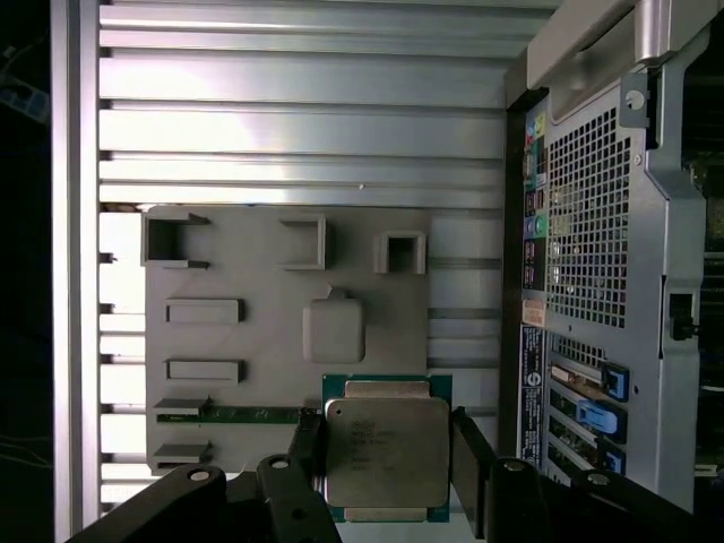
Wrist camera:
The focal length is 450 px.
Between the cpu at pixel (384, 454) and the point at (664, 343), the more distant from the lens is the point at (664, 343).
The cpu at pixel (384, 454) and the point at (28, 39) are 143.6 cm apart.
The actual distance between the point at (700, 87) and the point at (683, 35) is close to 19.8 cm.
The range from the camera to the point at (700, 87) is 33.6 cm.
